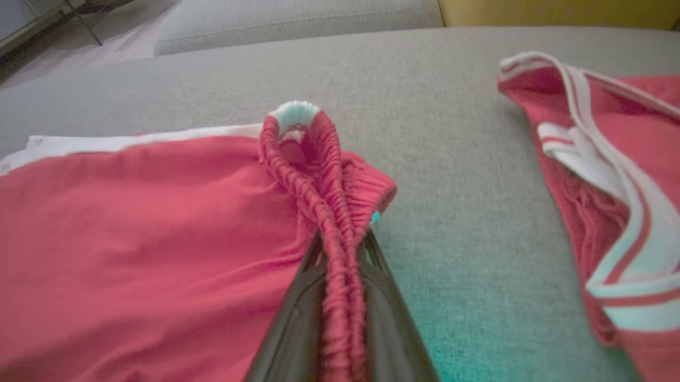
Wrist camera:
Q1. How much distance separates the camera from the waistband at (x=340, y=223), in mm?
A1. 92

Q2. How far from the waistband at (x=340, y=223) is the surface at (x=254, y=90), in mm?
A2. 179

Q3. Estimate the camera's range to the surface at (x=254, y=90). I need it in mm.
A3. 217

Q4. Would you say the surface at (x=574, y=49) is behind the surface at (x=116, y=280), depth-wise, from the camera's view?
A4. Yep.

Q5. Say the depth of the surface at (x=377, y=17). I need it in mm.
A5. 417

